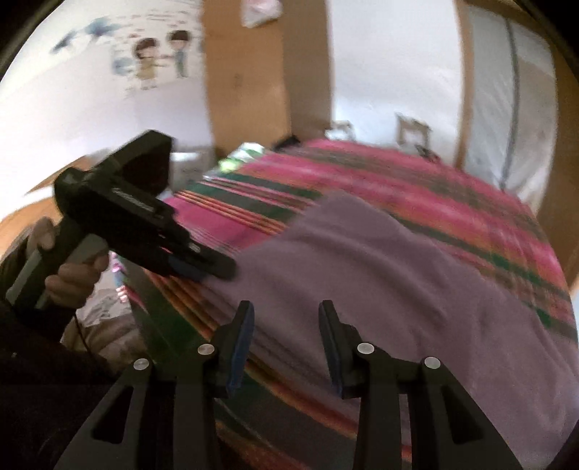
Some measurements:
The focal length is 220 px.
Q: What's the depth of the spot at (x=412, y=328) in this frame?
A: 5.6 inches
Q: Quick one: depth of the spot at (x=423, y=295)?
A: 6.1 inches
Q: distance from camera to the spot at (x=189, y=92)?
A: 51.7 inches
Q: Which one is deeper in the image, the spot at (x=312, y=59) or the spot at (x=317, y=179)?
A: The spot at (x=312, y=59)
